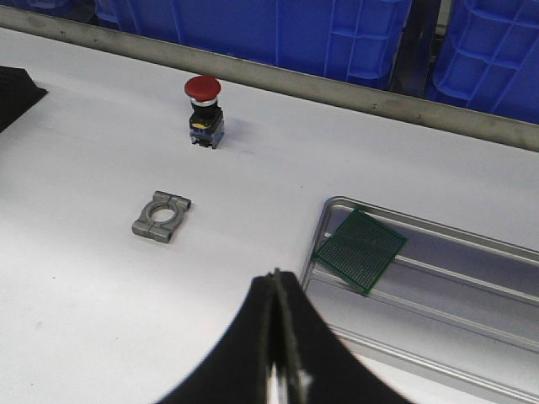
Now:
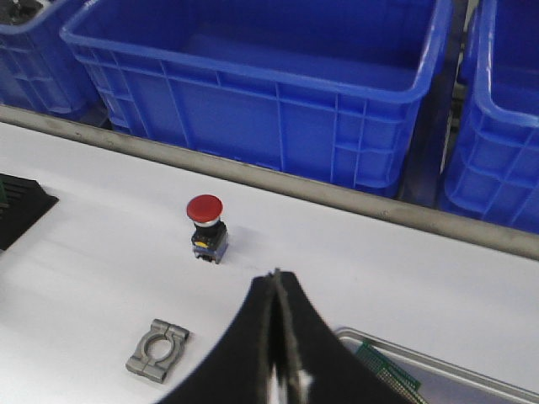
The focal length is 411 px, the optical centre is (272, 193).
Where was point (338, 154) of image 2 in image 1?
[333, 42]
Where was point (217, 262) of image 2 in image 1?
[214, 147]
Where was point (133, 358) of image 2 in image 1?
[138, 221]
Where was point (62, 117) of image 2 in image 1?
[46, 13]
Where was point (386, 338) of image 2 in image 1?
[376, 204]
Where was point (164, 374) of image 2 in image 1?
[170, 235]
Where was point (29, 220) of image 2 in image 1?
[19, 107]
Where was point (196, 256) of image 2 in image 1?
[193, 142]
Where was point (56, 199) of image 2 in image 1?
[45, 92]
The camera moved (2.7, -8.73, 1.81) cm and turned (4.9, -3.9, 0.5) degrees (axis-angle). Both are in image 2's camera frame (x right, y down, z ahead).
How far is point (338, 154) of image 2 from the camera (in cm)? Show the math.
Match in image 1: (333, 42)
Lens distortion: small
With the camera's turn undone = (333, 42) rotated by (-4.9, 3.9, -0.5) degrees = (359, 79)
Parallax in y = 79 - 154 = -75 px
Pixels from centre = 79 - 193 = -114 px
Depth = (focal length × move down - pixels from centre × move ahead) / parallax = (411 × (-8.73) - (-114) × 1.81) / (-75) = (-3588.03 - (-206.34)) / (-75) = -3381.69 / (-75) = 45.1 cm
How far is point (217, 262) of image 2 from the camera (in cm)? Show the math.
Match in image 1: (214, 147)
Lens distortion: small
With the camera's turn undone = (214, 147) rotated by (-4.9, 3.9, -0.5) degrees = (242, 183)
Parallax in y = 183 - 262 = -79 px
Pixels from centre = 183 - 193 = -10 px
Depth = (focal length × move down - pixels from centre × move ahead) / parallax = (411 × (-8.73) - (-10) × 1.81) / (-79) = (-3588.03 - (-18.1)) / (-79) = -3569.93 / (-79) = 45.2 cm
